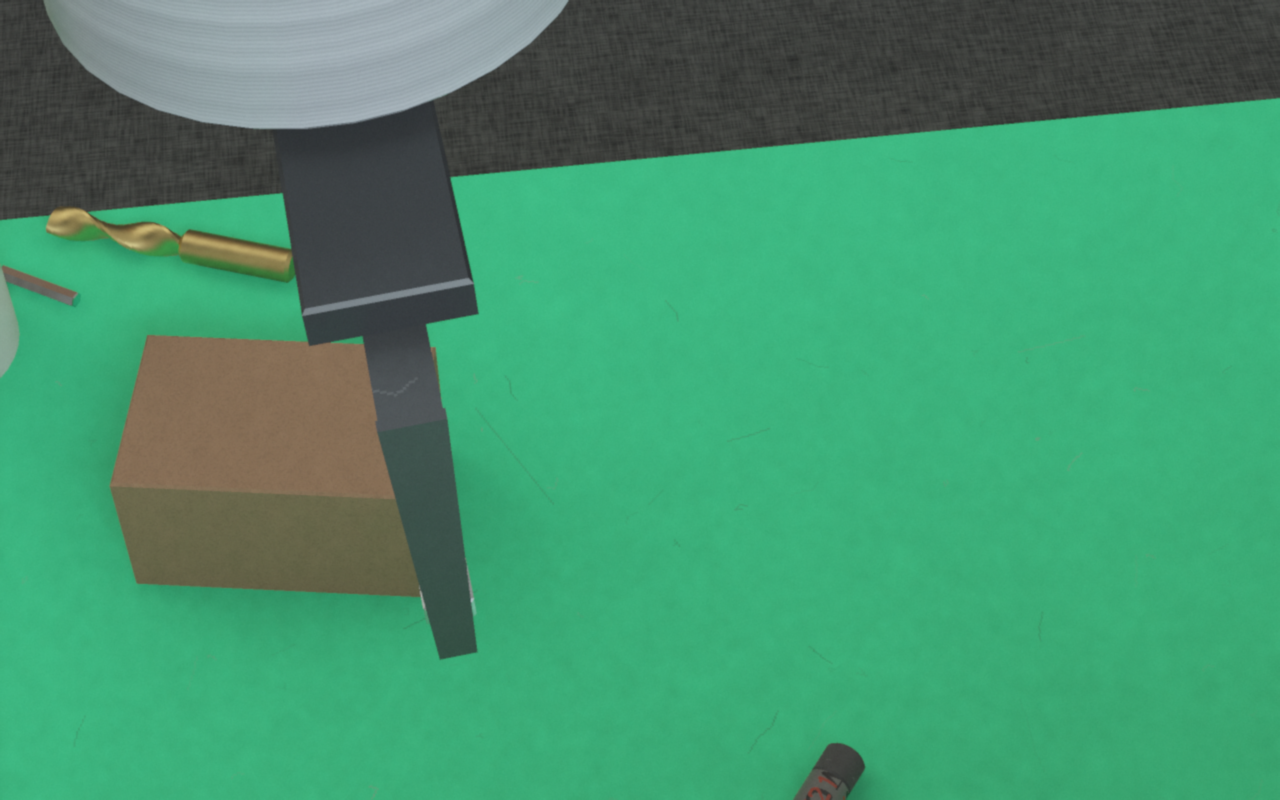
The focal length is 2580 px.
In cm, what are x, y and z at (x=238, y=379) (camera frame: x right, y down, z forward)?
(-12.2, -0.6, 78.4)

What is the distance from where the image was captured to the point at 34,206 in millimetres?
2062

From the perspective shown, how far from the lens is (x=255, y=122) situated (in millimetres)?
296

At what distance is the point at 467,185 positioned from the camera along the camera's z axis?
2.974ft

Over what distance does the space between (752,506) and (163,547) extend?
18.3 centimetres

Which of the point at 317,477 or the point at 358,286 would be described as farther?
the point at 317,477

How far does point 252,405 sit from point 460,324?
108 mm

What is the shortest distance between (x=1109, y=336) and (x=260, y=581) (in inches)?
11.46

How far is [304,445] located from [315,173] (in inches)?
18.79

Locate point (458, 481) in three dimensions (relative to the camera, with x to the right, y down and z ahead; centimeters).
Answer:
(-5.8, 2.6, 82.2)

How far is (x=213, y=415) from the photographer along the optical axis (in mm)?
775

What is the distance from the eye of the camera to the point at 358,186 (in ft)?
0.964

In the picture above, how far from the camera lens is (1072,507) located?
81.3 centimetres

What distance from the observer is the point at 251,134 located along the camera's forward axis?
211.2 cm

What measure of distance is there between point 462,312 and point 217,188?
1.822 m

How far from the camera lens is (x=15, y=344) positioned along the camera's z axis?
85.8 centimetres

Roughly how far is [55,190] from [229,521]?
1365mm

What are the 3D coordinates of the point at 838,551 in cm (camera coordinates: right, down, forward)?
(6.2, 4.7, 80.3)

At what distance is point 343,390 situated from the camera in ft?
2.561

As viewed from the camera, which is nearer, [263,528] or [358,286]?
[358,286]
